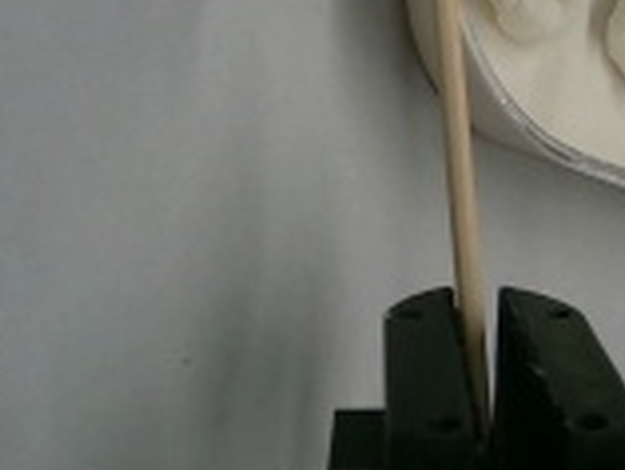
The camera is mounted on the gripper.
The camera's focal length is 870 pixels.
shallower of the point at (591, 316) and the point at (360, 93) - the point at (360, 93)
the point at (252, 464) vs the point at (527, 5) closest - the point at (252, 464)
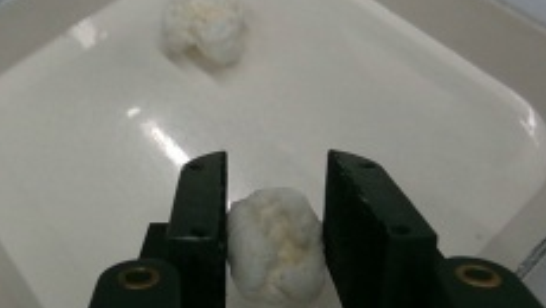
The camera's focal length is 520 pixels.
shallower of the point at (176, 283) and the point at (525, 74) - the point at (176, 283)
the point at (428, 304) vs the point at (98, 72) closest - the point at (428, 304)
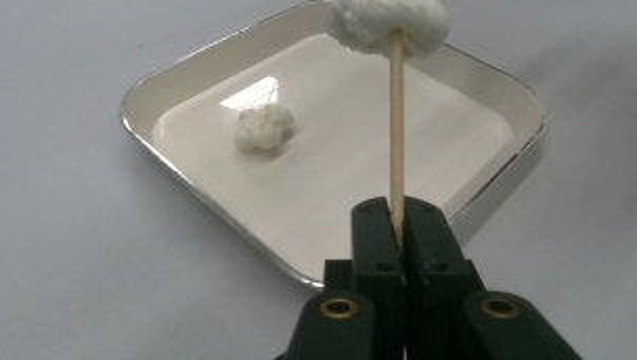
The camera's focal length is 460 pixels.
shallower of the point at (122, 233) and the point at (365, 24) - the point at (365, 24)
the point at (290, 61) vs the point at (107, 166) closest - the point at (107, 166)
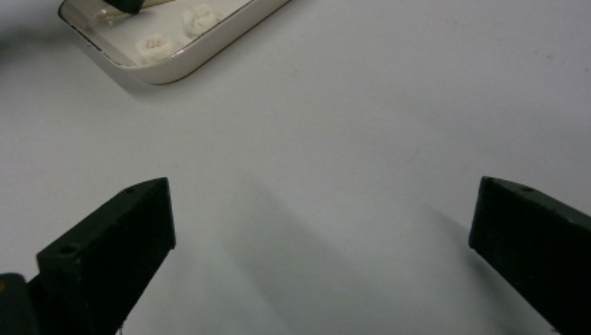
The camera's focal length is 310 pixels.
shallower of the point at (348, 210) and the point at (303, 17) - the point at (348, 210)
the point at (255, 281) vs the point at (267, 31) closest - the point at (255, 281)
